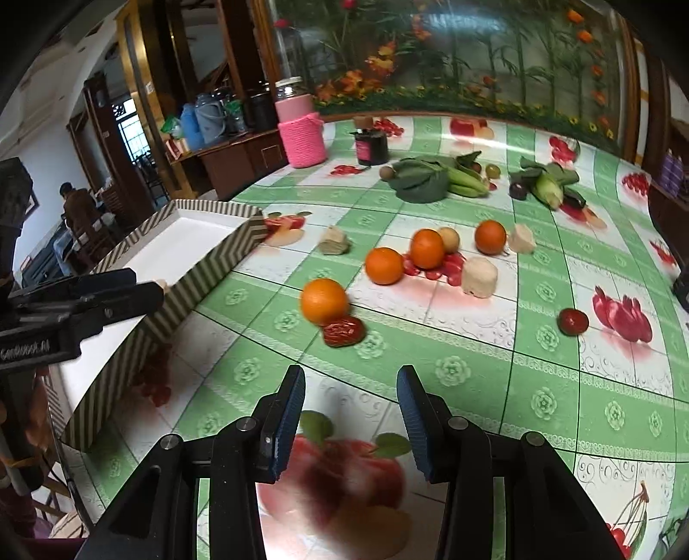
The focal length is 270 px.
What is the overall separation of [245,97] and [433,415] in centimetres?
170.6

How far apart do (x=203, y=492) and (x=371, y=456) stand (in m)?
0.11

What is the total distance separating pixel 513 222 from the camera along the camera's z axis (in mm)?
249

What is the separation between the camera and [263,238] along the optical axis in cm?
29.1

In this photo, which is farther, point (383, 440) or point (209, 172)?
point (209, 172)

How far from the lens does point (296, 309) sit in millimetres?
209

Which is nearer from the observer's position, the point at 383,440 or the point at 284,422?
the point at 284,422

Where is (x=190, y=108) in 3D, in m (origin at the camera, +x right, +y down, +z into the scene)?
(-0.973, -1.232, 1.092)

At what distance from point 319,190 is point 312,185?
1.24 inches

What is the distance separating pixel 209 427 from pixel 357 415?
10.0 centimetres

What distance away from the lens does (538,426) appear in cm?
11.5

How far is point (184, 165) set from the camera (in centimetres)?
153.4

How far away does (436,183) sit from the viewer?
28.7 centimetres

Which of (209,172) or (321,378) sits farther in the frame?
(209,172)

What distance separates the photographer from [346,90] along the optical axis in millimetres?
972

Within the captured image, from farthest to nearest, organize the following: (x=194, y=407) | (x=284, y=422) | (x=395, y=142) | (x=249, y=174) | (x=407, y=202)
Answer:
(x=249, y=174)
(x=395, y=142)
(x=407, y=202)
(x=194, y=407)
(x=284, y=422)

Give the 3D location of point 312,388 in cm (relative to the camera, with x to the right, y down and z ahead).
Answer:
(-2.1, 5.1, 16.0)

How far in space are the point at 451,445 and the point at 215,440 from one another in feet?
0.23

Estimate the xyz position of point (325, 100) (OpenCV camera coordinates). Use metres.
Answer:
(-0.106, -1.048, 1.052)

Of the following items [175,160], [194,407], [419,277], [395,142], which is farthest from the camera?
[175,160]

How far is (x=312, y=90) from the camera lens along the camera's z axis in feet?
3.44

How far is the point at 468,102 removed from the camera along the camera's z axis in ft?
2.73

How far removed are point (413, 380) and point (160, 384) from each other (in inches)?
7.85
